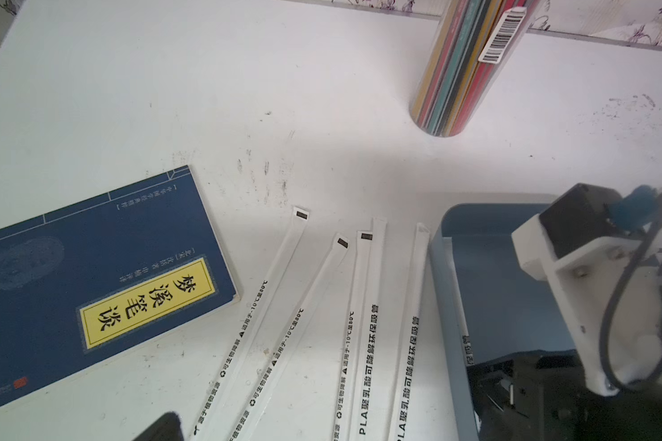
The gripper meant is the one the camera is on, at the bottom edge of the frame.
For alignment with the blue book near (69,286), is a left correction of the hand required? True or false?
True
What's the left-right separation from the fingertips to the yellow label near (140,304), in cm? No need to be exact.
15 centimeters to the left
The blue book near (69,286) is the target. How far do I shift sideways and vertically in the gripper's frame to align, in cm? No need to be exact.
20 centimeters to the left; 3 centimeters down
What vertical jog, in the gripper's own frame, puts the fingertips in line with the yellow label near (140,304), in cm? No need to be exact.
4 centimeters down
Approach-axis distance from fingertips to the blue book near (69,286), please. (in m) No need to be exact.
0.13 meters
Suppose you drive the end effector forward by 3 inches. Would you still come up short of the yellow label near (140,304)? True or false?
True
